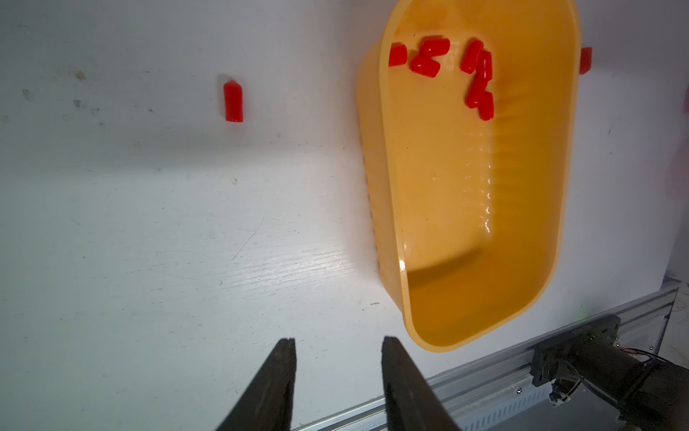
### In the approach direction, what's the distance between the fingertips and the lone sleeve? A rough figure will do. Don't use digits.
eleven centimetres

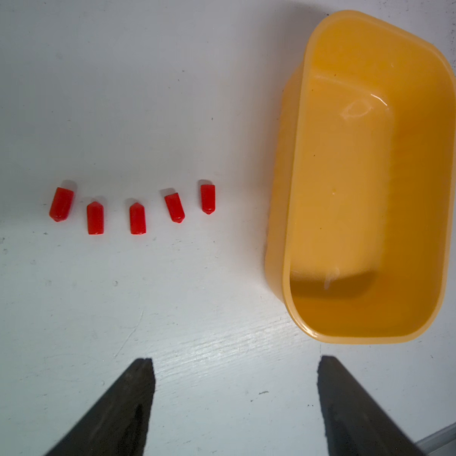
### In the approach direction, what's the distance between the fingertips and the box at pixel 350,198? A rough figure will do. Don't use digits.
nineteen centimetres

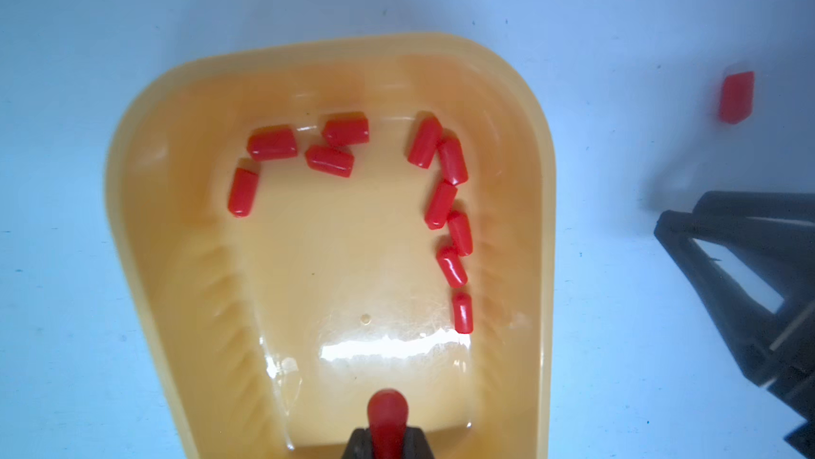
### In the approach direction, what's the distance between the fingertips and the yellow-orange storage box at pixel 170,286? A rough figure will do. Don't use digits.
five centimetres

